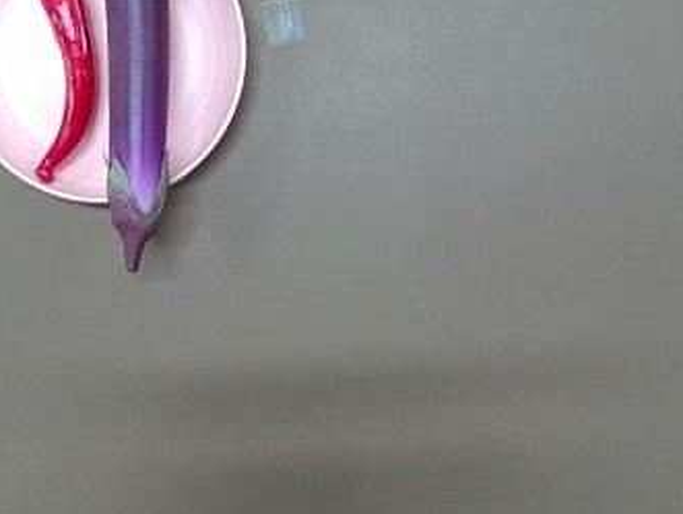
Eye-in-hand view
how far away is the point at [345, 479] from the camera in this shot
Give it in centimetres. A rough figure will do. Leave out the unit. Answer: 58
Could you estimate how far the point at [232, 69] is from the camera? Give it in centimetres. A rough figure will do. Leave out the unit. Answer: 53
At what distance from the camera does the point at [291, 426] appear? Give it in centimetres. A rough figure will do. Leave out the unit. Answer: 57
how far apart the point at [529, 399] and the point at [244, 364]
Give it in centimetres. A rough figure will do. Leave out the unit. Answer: 21
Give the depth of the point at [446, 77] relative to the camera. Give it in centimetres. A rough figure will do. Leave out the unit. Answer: 55
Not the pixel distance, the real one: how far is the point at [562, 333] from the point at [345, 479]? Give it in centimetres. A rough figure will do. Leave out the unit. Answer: 19
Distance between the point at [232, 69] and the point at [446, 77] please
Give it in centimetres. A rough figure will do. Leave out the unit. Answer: 14
